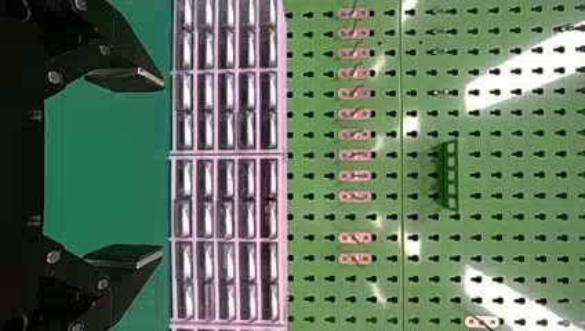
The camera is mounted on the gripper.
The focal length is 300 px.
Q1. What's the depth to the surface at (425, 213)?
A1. approximately 708 mm

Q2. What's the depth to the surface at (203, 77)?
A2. approximately 590 mm

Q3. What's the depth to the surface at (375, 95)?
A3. approximately 720 mm

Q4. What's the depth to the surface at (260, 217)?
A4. approximately 575 mm

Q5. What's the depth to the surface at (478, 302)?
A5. approximately 701 mm

